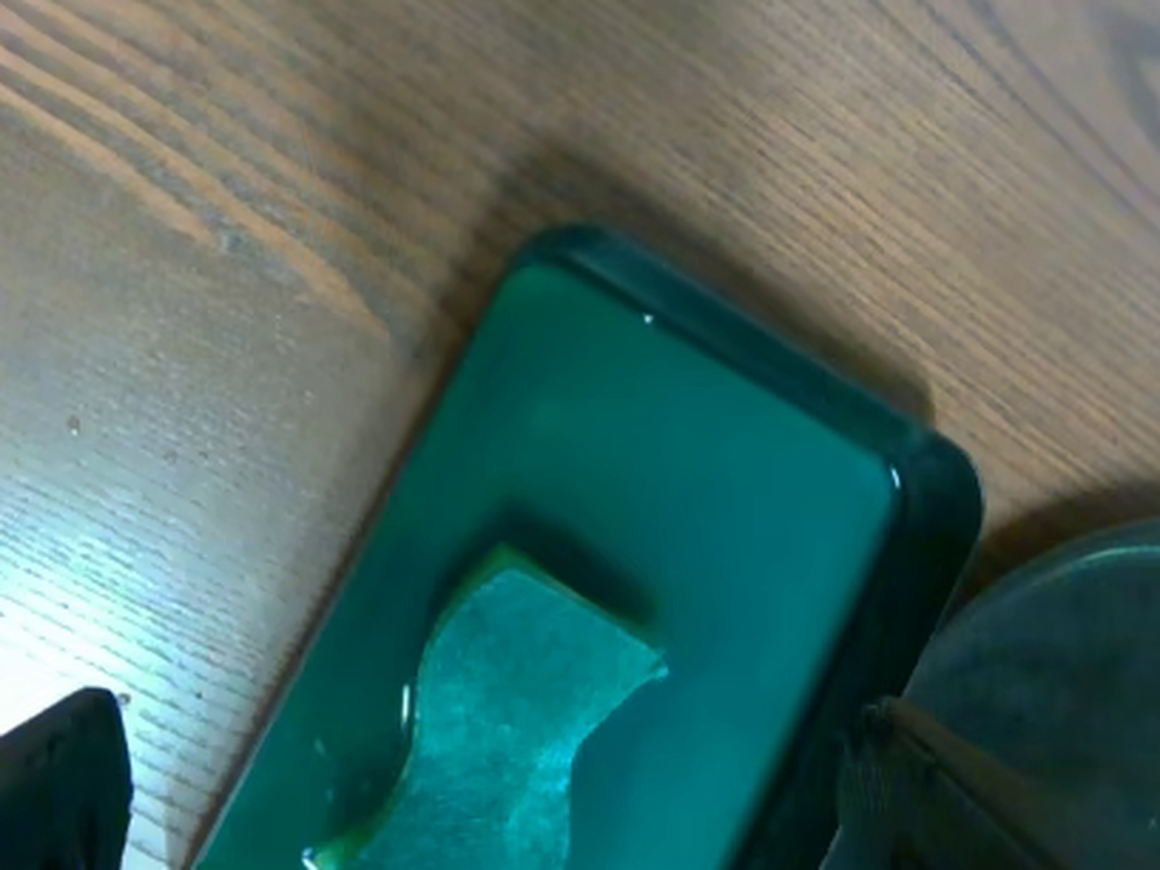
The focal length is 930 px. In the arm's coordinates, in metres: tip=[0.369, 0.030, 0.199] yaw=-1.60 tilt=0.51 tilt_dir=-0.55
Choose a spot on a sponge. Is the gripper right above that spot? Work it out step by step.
Sponge: pixel (496, 740)
Spot straight below the gripper: (310, 504)
Gap right in the picture ≈ 0.055 m
Gap up in the picture ≈ -0.071 m
Picture right, in the arm's axes = (cos(yaw), sin(yaw)) = (cos(-1.60), sin(-1.60)) = (-0.029, -1.000)
Picture up, in the arm's axes = (-sin(yaw), cos(yaw)) = (1.000, -0.029)
Move = gap right × picture right + gap up × picture up = 0.055 × (-0.029, -1.000) + (-0.071) × (1.000, -0.029) = (-0.073, -0.053) m
Goal = tip + move = (0.369, 0.030) + (-0.073, -0.053) = (0.296, -0.023) m
Distance to move = √((-0.073)² + (-0.053)²) = 0.090 m
Lined up (within 0.02 m)? 0.090 ≥ 0.02, so no
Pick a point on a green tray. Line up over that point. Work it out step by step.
Green tray: pixel (709, 476)
Spot straight below the gripper: (310, 504)
Gap right in the picture ≈ 0.139 m
Gap up in the picture ≈ 0.007 m
Picture right, in the arm's axes = (cos(yaw), sin(yaw)) = (cos(-1.60), sin(-1.60)) = (-0.029, -1.000)
Picture up, in the arm's axes = (-sin(yaw), cos(yaw)) = (1.000, -0.029)
Move = gap right × picture right + gap up × picture up = 0.139 × (-0.029, -1.000) + 0.007 × (1.000, -0.029) = (0.003, -0.139) m
Goal = tip + move = (0.369, 0.030) + (0.003, -0.139) = (0.372, -0.109) m
Distance to move = √(0.003² + (-0.139)²) = 0.139 m
Lined up before moving (within 0.02 m)? 0.139 ≥ 0.02, so no
